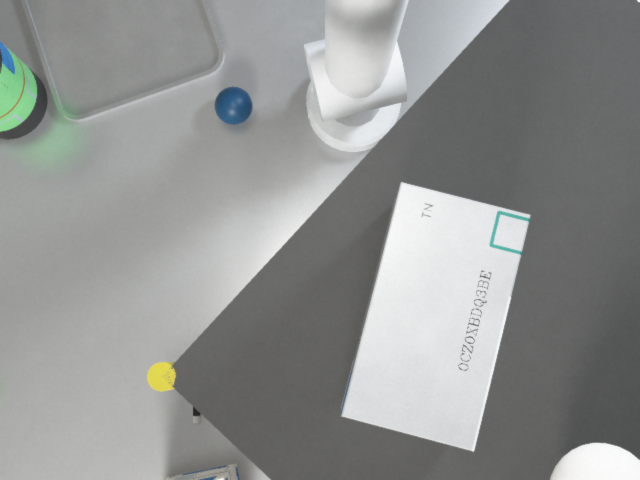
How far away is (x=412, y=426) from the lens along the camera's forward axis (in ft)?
1.64

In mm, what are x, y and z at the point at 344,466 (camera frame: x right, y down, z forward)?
(14, 131, 573)

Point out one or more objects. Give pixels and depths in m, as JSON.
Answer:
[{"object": "box", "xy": [435, 316], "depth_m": 0.505}]

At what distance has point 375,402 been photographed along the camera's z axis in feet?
1.64

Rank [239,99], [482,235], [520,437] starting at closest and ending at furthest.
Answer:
1. [482,235]
2. [520,437]
3. [239,99]

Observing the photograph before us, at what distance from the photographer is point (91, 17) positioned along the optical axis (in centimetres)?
115.4

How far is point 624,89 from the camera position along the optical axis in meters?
0.60

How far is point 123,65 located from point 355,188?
24.85 inches

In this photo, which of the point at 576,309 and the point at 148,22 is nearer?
the point at 576,309

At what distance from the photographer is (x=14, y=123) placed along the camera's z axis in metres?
1.09

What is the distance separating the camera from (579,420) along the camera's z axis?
57.4cm

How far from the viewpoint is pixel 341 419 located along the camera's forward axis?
1.891 ft

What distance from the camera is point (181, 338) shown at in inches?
43.78

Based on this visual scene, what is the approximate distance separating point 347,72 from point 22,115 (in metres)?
0.41

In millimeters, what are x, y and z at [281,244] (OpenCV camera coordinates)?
(-44, 5, 1122)

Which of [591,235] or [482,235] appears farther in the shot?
[591,235]

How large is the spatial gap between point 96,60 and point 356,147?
32.0cm

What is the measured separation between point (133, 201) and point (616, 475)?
734 mm
